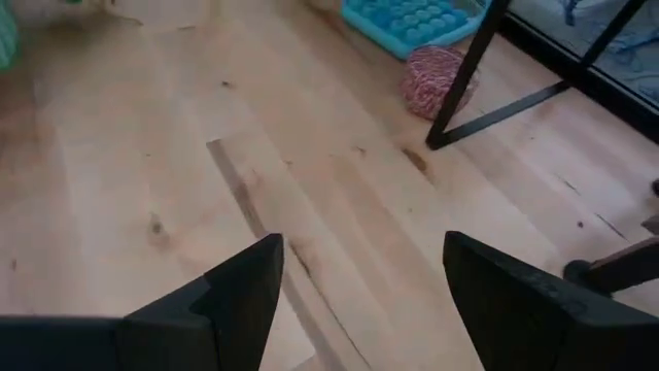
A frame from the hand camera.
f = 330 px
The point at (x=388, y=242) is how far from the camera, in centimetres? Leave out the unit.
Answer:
21.9
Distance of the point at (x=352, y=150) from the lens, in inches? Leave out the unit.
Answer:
10.3
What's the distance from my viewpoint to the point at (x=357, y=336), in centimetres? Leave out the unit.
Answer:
18.3
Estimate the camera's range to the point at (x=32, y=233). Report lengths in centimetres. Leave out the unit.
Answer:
19.6
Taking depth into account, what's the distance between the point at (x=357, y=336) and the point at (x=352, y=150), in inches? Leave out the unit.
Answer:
5.3
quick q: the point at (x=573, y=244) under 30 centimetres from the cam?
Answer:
Yep.
